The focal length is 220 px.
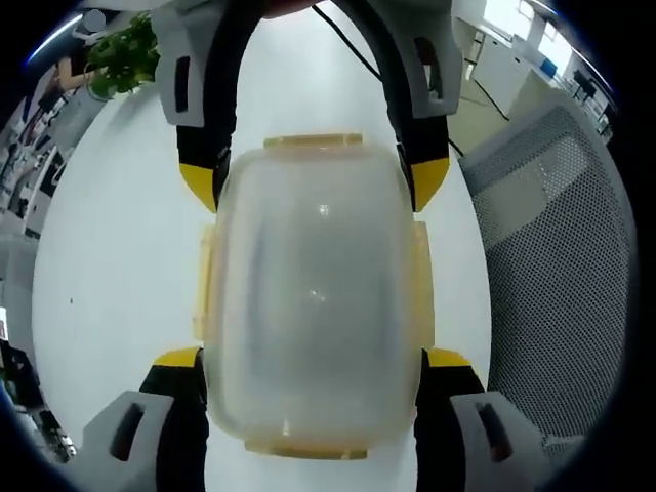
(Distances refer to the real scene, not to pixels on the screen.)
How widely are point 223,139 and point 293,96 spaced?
21.4 cm

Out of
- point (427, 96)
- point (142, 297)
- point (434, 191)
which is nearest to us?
point (427, 96)

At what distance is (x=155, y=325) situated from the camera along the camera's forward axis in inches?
6.31

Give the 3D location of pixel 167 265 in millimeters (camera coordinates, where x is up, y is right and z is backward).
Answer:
(-18, -154, -178)

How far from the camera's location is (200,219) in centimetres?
19.1

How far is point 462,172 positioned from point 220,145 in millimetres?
245

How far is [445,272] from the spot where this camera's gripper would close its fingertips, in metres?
0.120

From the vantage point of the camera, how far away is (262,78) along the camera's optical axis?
0.269 m

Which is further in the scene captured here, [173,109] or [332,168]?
[332,168]

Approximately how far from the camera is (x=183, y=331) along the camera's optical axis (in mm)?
158

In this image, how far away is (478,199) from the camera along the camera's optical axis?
0.205 m

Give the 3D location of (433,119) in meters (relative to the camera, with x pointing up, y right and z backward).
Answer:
(0.055, 0.048, -0.073)

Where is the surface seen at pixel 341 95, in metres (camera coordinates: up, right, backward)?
(0.204, 0.027, -0.239)

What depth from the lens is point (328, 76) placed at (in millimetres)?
258

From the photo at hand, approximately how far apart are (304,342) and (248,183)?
0.408 feet

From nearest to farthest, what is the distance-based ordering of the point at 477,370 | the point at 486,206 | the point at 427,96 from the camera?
the point at 427,96 → the point at 477,370 → the point at 486,206

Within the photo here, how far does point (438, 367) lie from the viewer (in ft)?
0.260

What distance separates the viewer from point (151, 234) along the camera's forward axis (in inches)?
7.52

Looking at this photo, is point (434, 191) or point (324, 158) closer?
point (434, 191)

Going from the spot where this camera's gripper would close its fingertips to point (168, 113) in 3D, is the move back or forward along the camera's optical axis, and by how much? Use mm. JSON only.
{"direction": "back", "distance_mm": 56}

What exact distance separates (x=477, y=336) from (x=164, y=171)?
1.298 feet

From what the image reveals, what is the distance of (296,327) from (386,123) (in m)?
0.236

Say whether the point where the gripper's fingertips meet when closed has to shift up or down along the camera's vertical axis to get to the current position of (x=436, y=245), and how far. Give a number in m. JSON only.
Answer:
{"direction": "up", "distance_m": 0.053}

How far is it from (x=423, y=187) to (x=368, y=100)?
208 millimetres

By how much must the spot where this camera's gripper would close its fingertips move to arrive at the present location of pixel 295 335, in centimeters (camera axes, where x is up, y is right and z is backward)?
(-1.1, -1.6, -2.0)

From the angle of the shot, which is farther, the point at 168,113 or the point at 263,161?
the point at 263,161

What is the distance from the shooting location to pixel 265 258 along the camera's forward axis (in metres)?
0.154
